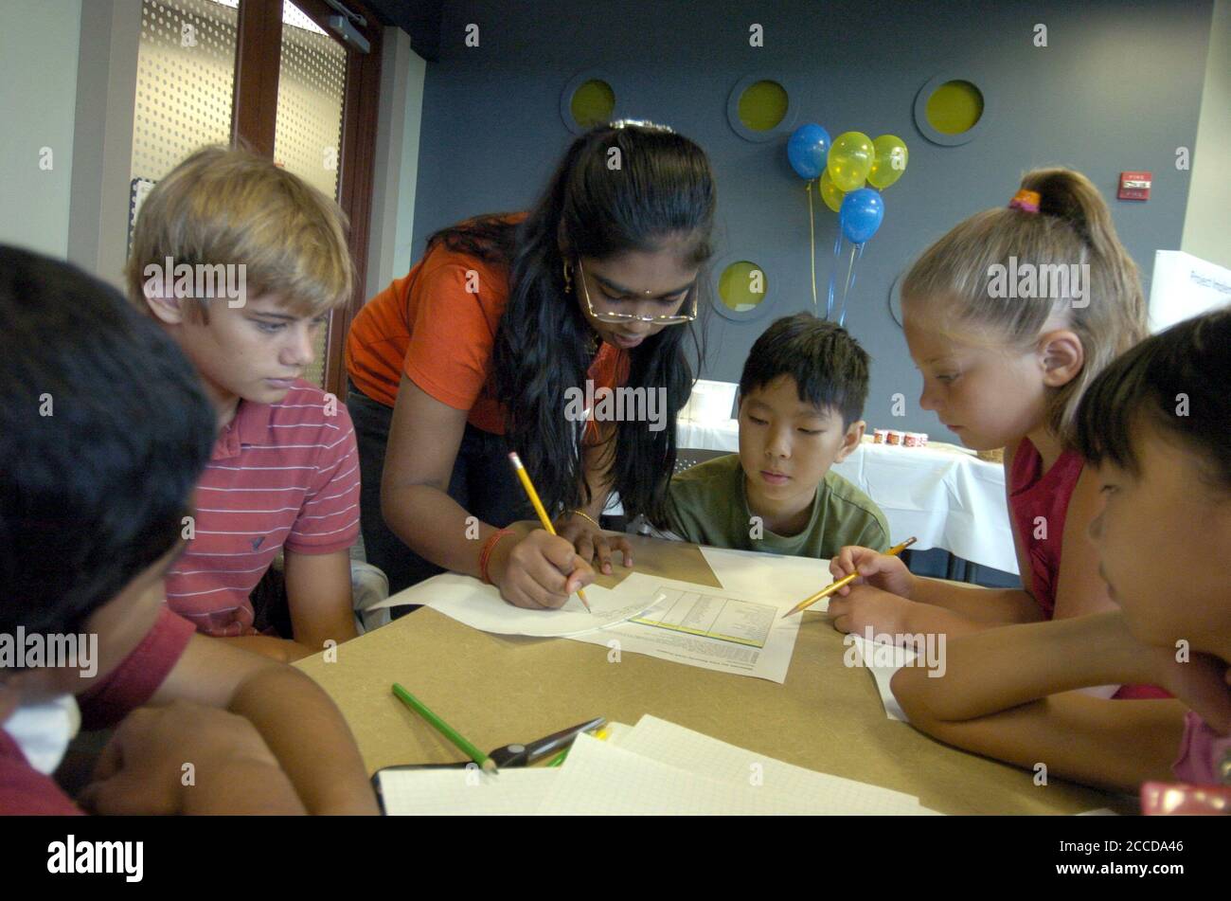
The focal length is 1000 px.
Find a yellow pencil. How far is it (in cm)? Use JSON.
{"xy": [538, 507], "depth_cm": 106.6}
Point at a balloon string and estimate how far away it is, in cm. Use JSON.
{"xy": [811, 243], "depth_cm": 363.9}
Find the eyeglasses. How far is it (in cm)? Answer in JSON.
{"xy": [633, 315], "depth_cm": 116.1}
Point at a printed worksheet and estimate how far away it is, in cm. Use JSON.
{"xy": [705, 630], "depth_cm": 98.6}
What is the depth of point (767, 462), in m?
1.497
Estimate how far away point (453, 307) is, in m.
1.172
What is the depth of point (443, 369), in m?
1.140
